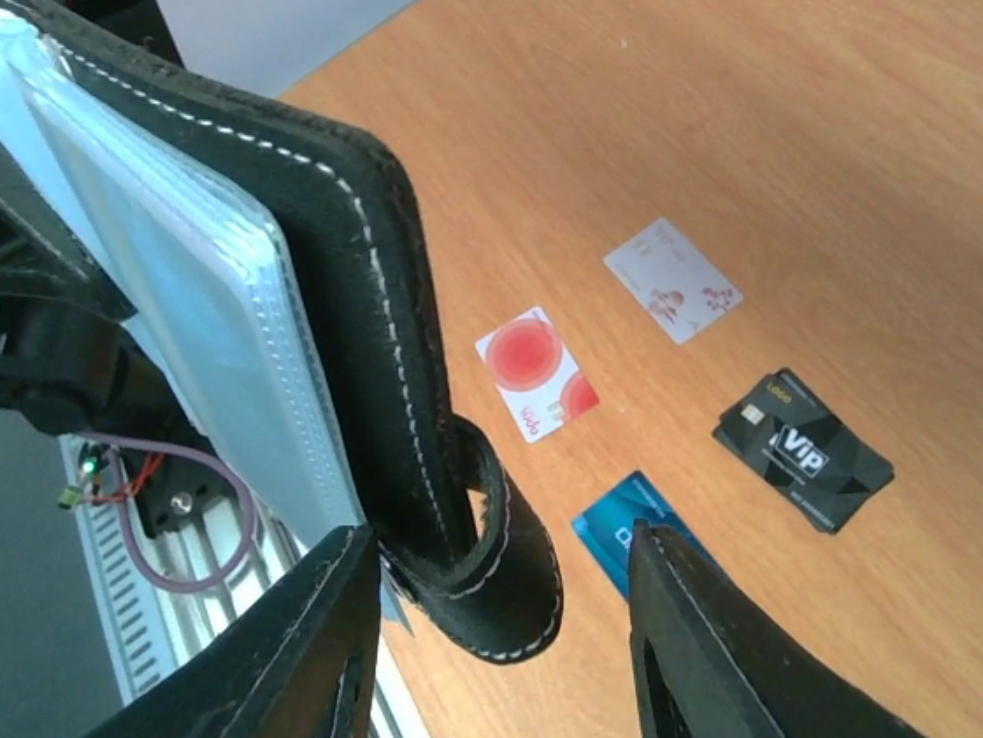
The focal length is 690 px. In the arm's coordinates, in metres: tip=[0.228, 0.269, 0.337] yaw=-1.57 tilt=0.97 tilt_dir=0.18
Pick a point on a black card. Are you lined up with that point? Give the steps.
Black card: pixel (803, 450)
Spot straight below the gripper: (509, 565)
Gap right in the picture ~ 0.095 m
Gap up in the picture ~ 0.106 m
Picture right, in the arm's axes = (cos(yaw), sin(yaw)) = (cos(-1.57), sin(-1.57)) = (0.001, -1.000)
Picture up, in the arm's axes = (-sin(yaw), cos(yaw)) = (1.000, 0.001)
Move = gap right * picture right + gap up * picture up = 0.095 * (0.001, -1.000) + 0.106 * (1.000, 0.001) = (0.106, -0.095) m
Goal = tip + move = (0.228, 0.269) + (0.106, -0.095) = (0.334, 0.174) m
Distance to move = sqrt(0.106**2 + (-0.095)**2) = 0.142 m
Lined up (within 0.02 m)? 0.142 >= 0.02, so no
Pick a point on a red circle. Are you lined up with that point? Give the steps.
Red circle: pixel (536, 376)
Spot straight below the gripper: (509, 565)
Gap right in the picture ~ -0.061 m (measured in the arm's xy plane; from this camera angle, the point appears right of the landing spot)
Gap up in the picture ~ 0.170 m
Picture right, in the arm's axes = (cos(yaw), sin(yaw)) = (cos(-1.57), sin(-1.57)) = (0.001, -1.000)
Picture up, in the arm's axes = (-sin(yaw), cos(yaw)) = (1.000, 0.001)
Move = gap right * picture right + gap up * picture up = -0.061 * (0.001, -1.000) + 0.170 * (1.000, 0.001) = (0.170, 0.061) m
Goal = tip + move = (0.228, 0.269) + (0.170, 0.061) = (0.398, 0.330) m
Distance to move = sqrt(0.170**2 + 0.061**2) = 0.181 m
Lined up (within 0.02 m)? 0.181 >= 0.02, so no
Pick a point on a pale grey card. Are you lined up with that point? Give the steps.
Pale grey card: pixel (671, 282)
Spot straight below the gripper: (509, 565)
Gap right in the picture ~ 0.034 m
Gap up in the picture ~ 0.227 m
Picture right, in the arm's axes = (cos(yaw), sin(yaw)) = (cos(-1.57), sin(-1.57)) = (0.001, -1.000)
Picture up, in the arm's axes = (-sin(yaw), cos(yaw)) = (1.000, 0.001)
Move = gap right * picture right + gap up * picture up = 0.034 * (0.001, -1.000) + 0.227 * (1.000, 0.001) = (0.227, -0.034) m
Goal = tip + move = (0.228, 0.269) + (0.227, -0.034) = (0.455, 0.235) m
Distance to move = sqrt(0.227**2 + (-0.034)**2) = 0.230 m
Lined up (within 0.02 m)? 0.230 >= 0.02, so no
